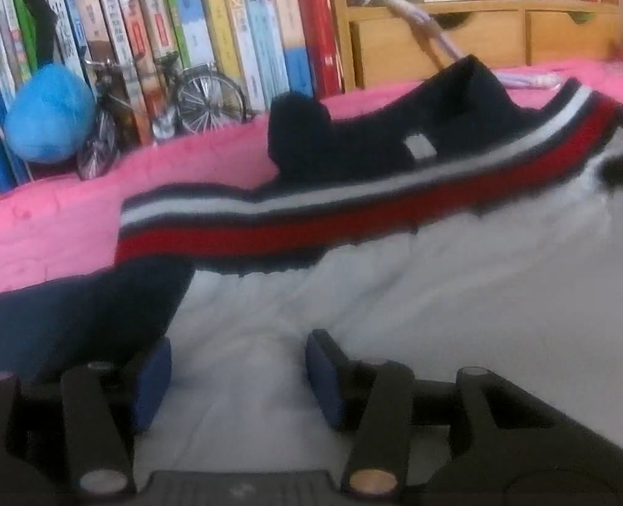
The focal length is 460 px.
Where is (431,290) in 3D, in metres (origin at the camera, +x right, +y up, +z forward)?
(0.042, -0.013, 0.157)

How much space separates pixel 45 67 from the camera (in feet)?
0.920

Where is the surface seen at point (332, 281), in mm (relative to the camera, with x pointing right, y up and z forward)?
(8, -10, 166)

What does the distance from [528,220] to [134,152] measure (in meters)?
0.302

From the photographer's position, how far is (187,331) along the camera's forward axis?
148 millimetres

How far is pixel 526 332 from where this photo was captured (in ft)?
0.466

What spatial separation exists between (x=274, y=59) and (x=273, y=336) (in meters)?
0.341

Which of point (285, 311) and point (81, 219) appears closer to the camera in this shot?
point (285, 311)

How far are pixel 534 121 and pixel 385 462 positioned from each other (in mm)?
245

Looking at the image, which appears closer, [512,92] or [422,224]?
[422,224]

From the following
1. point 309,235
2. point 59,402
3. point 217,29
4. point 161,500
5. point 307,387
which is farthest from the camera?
point 217,29

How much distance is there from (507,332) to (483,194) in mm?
84

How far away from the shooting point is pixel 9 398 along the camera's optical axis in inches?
2.78

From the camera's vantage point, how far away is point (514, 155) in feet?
0.737

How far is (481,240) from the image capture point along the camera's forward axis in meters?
0.183

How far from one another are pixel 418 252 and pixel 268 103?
0.304m

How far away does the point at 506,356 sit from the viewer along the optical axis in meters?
0.135

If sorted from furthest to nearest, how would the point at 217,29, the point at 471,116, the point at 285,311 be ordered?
1. the point at 217,29
2. the point at 471,116
3. the point at 285,311

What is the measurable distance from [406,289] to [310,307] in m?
0.035

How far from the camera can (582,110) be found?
0.252 meters

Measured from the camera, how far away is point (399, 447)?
0.071 metres

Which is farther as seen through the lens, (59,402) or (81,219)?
(81,219)

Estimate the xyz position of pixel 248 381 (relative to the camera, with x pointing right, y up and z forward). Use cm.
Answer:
(-1.8, -3.8, 13.2)
